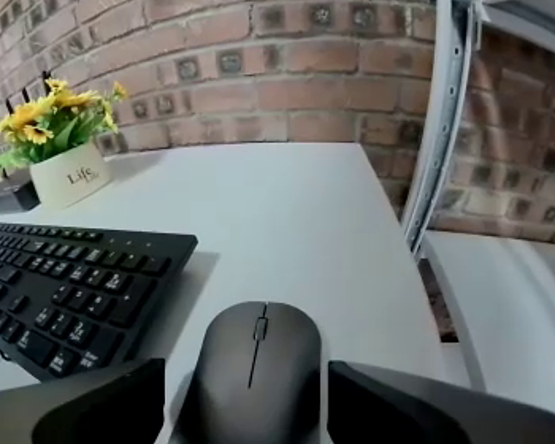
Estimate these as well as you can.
How far is the mouse near 246,436 located from the spot at 75,176?
Answer: Around 394 millimetres.
From where this photo was taken, how far away is the spot at 146,72?
Answer: Close to 384 millimetres.
What's the straight distance from the spot at 146,72 over to the spot at 225,305?
Answer: Best guess: 470 millimetres.
What depth would a depth sensor at the camera report for the spot at 225,305?
Answer: Estimated at 151 millimetres.
